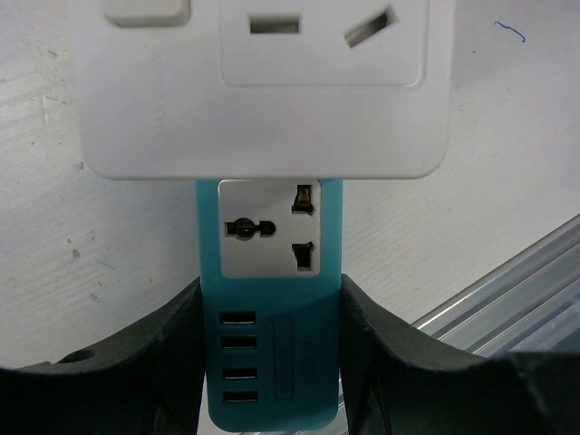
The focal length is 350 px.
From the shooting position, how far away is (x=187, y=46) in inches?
2.81

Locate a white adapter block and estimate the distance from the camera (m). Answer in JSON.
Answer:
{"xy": [258, 82], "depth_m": 0.073}

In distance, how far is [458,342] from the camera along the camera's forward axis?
0.763 ft

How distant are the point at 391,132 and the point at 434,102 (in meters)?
0.011

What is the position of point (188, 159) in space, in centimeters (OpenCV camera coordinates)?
(-2.3, -1.3, 7.6)

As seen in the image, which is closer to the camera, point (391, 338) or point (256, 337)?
point (391, 338)

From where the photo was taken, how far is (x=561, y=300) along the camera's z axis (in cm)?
25.7

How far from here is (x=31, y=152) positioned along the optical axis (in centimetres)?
13.1

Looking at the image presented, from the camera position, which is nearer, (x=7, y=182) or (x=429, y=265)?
(x=7, y=182)

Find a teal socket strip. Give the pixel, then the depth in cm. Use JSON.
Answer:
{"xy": [270, 263], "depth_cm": 11.6}

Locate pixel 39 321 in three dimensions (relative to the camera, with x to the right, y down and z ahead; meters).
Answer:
(-0.109, 0.043, 0.148)

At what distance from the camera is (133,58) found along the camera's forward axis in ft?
0.235

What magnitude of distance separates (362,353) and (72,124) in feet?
0.432

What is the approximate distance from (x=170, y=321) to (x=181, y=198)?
71 millimetres

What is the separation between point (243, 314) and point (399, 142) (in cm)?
7.6

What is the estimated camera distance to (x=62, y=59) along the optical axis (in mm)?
127

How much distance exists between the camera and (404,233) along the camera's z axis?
0.647 feet

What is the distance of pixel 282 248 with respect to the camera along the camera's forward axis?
4.55 inches

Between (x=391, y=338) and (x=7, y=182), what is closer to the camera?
(x=391, y=338)
